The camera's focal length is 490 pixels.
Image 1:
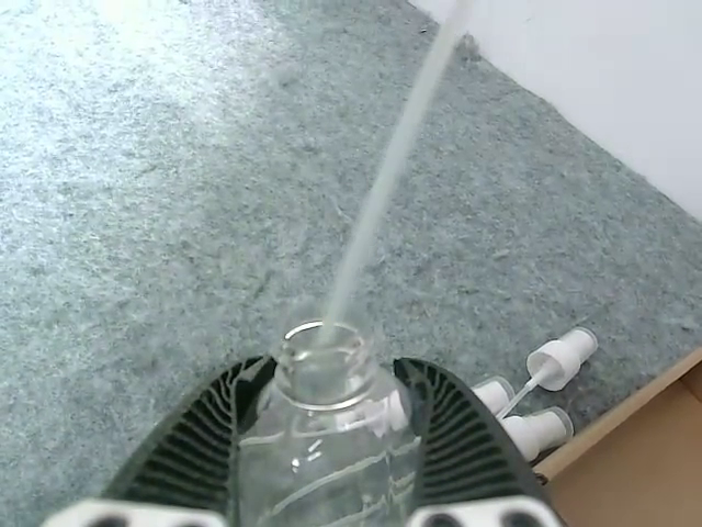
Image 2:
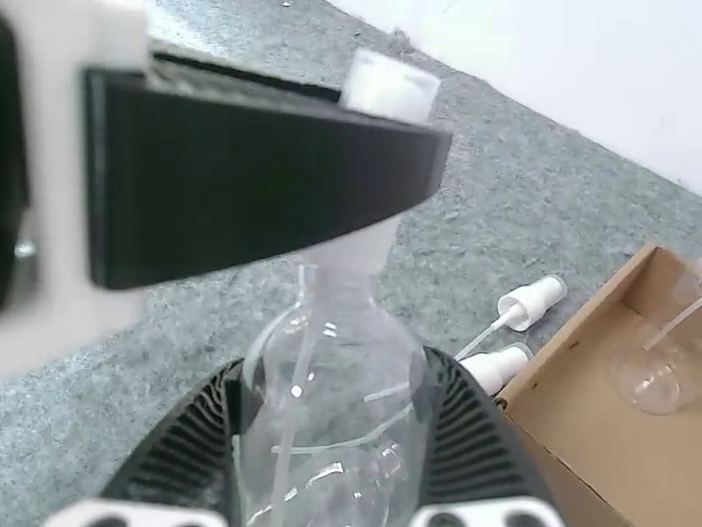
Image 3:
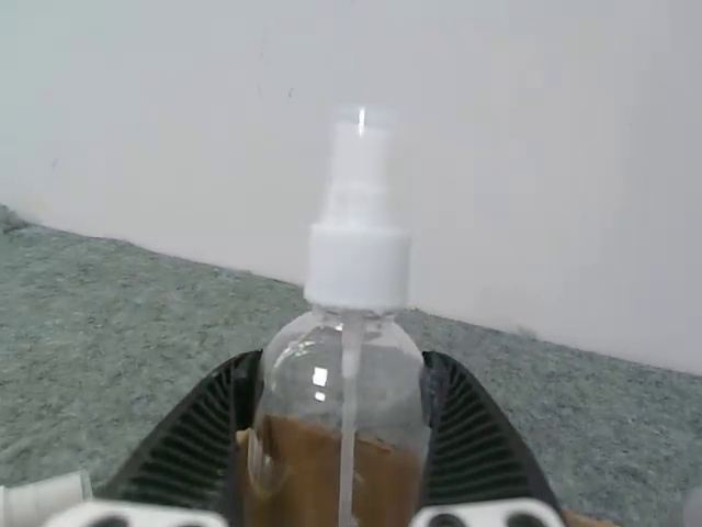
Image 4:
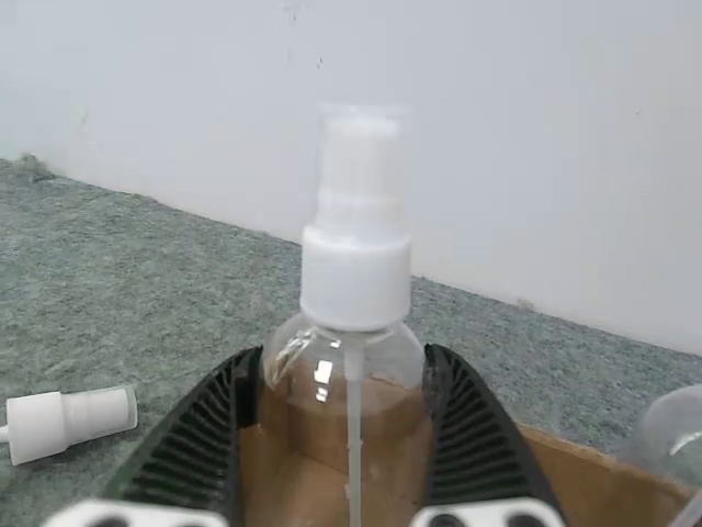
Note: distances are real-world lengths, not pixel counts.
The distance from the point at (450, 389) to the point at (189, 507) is 0.057 m.
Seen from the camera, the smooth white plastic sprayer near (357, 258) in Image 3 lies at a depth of 0.109 m.
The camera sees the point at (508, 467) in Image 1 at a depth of 0.085 m.
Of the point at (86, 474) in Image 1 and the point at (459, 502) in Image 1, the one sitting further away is the point at (86, 474) in Image 1.
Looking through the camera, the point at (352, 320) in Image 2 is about 0.111 m away.
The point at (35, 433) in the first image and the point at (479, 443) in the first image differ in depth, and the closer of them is the point at (479, 443) in the first image.
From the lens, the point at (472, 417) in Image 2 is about 0.099 m away.
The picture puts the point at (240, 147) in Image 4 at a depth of 0.368 m.
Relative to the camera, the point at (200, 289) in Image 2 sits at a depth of 0.315 m.
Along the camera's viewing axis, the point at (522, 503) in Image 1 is 0.077 m out.
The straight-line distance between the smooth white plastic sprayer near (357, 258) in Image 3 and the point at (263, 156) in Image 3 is 0.241 m.
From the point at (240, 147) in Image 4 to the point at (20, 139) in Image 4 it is 0.227 m.
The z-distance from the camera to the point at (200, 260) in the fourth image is 0.320 m.
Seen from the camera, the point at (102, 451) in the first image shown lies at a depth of 0.215 m.
